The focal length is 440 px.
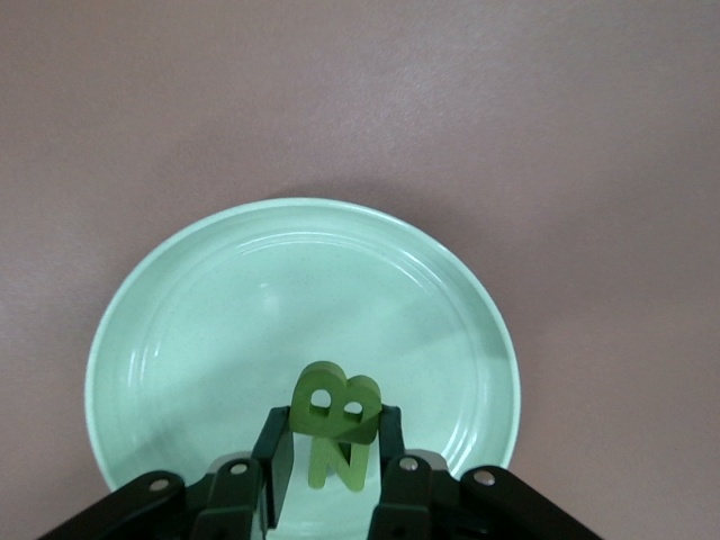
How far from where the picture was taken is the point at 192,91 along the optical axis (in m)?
0.196

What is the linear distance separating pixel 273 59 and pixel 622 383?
23.8 centimetres

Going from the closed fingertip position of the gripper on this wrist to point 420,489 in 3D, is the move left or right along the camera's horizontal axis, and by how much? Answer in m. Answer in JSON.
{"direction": "right", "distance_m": 0.025}

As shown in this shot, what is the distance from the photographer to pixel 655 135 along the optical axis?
0.204m

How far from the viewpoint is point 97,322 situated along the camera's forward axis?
21.6 cm

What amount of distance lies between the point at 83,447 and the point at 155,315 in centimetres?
9.1

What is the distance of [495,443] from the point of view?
210 mm

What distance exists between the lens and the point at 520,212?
0.689 ft

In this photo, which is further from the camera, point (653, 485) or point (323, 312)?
point (653, 485)

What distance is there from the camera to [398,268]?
0.679 feet

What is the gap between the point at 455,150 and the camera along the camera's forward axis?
203 millimetres

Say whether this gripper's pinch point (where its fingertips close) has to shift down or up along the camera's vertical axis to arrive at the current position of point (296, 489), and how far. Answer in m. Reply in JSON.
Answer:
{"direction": "down", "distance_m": 0.057}

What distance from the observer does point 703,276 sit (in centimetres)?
21.8

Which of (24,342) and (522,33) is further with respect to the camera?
(24,342)

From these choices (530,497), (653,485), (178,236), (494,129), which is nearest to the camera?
(530,497)

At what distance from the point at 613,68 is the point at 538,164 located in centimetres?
5.4

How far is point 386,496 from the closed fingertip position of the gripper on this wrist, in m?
0.065

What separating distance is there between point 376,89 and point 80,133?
0.450 ft

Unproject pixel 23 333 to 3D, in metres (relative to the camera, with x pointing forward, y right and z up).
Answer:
(0.216, -0.170, -0.031)

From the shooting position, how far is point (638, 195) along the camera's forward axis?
0.209 metres

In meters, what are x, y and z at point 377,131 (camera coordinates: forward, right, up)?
(0.201, 0.007, 0.065)

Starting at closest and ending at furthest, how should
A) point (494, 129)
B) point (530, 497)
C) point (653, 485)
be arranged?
point (530, 497) < point (494, 129) < point (653, 485)

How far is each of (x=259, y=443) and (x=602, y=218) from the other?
0.186m

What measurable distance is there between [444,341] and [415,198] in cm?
7.2

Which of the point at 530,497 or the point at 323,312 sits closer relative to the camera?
the point at 530,497

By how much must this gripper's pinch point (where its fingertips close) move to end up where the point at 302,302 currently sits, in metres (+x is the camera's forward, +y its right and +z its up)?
(0.049, -0.019, 0.045)

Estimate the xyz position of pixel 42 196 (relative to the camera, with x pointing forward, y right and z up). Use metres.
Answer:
(0.203, -0.151, 0.036)
